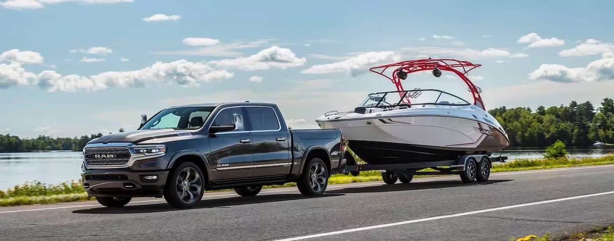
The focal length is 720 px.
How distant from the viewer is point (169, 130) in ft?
42.2

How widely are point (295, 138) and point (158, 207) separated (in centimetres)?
330

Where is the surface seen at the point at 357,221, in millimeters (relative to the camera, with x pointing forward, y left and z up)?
(10164, -711, -1431)

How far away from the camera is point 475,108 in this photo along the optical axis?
21.2 m

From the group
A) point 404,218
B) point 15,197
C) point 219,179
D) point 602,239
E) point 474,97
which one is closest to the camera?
point 602,239

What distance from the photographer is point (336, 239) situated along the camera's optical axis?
8.45m

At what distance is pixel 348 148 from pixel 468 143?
12.0 ft

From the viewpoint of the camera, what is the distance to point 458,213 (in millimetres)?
11203

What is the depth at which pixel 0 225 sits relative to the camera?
9820 millimetres

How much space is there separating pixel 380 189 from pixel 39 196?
7.92m

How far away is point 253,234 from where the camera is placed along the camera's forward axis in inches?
347

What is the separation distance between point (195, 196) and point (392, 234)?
468 cm

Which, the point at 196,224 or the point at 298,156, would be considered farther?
the point at 298,156

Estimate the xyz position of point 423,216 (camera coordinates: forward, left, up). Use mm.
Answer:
(10820, -1761, -1444)

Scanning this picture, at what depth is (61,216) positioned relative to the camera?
11.0 m

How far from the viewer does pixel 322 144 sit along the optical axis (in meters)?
15.3

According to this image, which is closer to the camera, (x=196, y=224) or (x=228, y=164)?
(x=196, y=224)

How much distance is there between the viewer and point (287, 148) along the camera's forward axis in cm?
1441

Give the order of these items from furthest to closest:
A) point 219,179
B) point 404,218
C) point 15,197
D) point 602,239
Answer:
point 15,197 > point 219,179 > point 404,218 > point 602,239

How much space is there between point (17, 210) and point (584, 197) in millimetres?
10540

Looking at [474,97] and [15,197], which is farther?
[474,97]

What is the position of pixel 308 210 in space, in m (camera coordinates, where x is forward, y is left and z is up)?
(11.52, -0.02, -1.45)

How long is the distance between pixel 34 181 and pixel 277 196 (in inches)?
289
